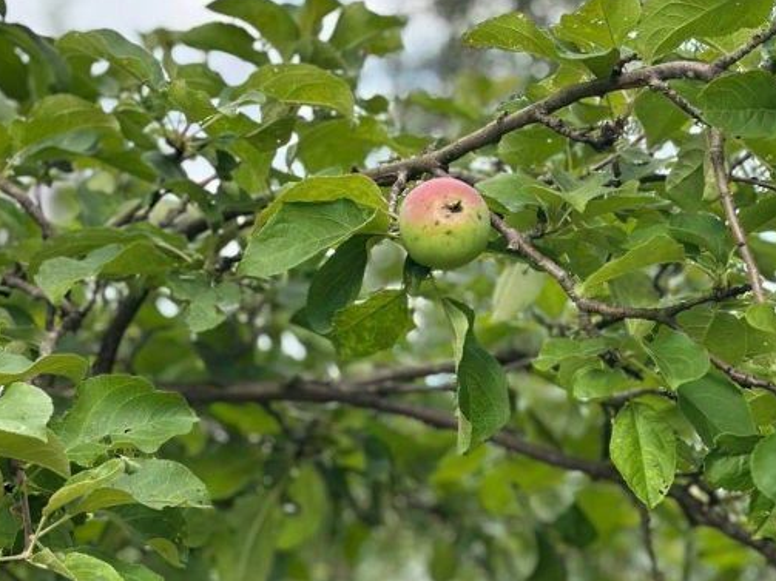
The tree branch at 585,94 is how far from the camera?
121.1 cm
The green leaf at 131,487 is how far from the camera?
111.1 cm
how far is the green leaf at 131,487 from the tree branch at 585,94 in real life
32.3 cm
